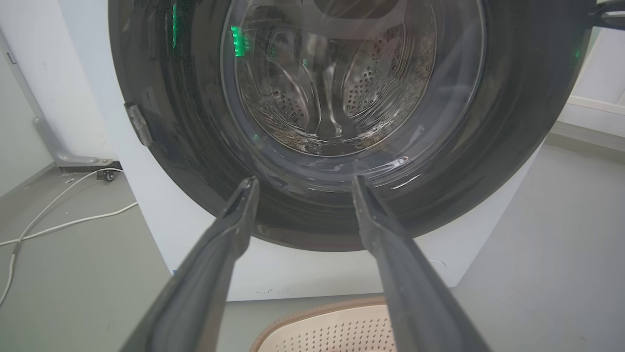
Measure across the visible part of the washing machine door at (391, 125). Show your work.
Actual size ≈ 48.8 cm
Opposite edges: (133, 125), (552, 125)
Size in the image = 552 - 133 = 419 px
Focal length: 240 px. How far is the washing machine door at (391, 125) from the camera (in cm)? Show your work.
Distance = focal length · actual size / size in the image = 240 · 48.8 / 419 = 28.0 cm
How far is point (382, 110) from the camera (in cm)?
36.9
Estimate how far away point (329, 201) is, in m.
0.357
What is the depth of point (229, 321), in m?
0.505
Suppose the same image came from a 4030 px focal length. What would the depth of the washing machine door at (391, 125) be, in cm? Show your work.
Distance = focal length · actual size / size in the image = 4030 · 48.8 / 419 = 469.4 cm
